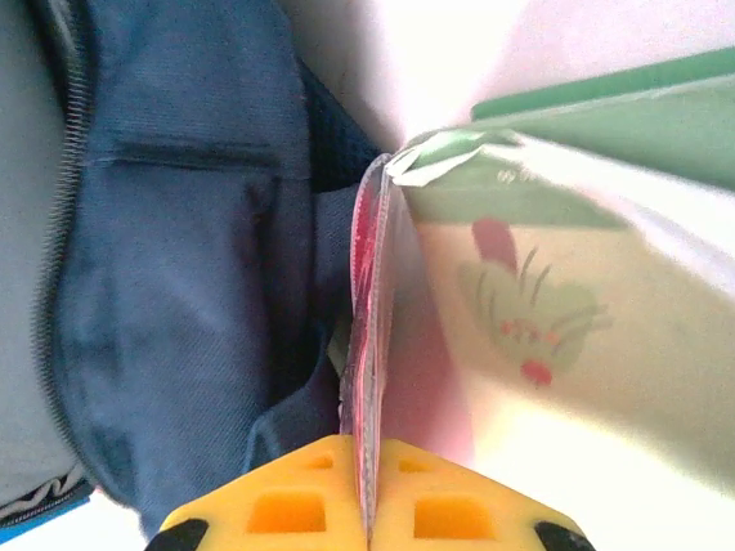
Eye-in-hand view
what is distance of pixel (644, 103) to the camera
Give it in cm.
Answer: 7.6
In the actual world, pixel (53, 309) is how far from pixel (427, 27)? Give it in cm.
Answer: 11.5
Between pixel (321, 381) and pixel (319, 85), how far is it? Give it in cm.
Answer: 8.0
